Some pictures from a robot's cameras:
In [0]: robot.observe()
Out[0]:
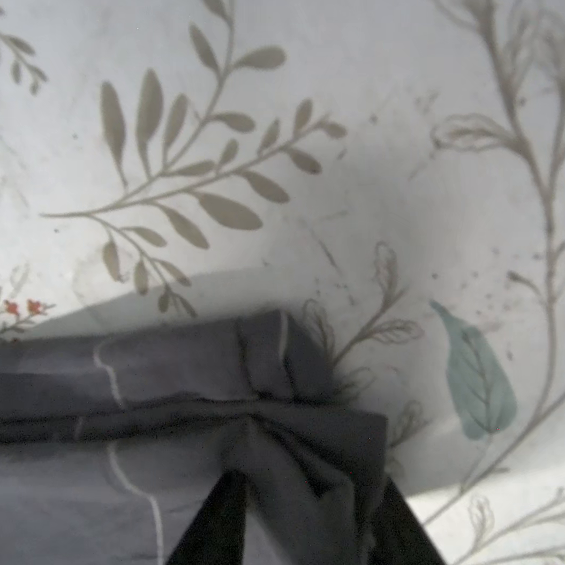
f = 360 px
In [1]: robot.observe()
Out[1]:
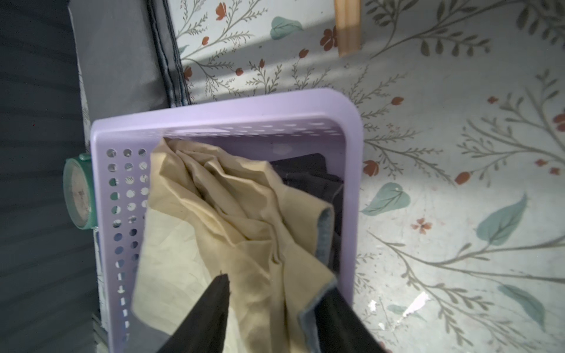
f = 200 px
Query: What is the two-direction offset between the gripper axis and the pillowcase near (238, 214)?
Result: left by 0.026 meters, up by 0.005 meters
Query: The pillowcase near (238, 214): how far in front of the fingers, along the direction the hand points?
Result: about 0.046 meters
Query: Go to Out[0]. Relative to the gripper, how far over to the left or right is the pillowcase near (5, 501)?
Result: left by 0.089 meters
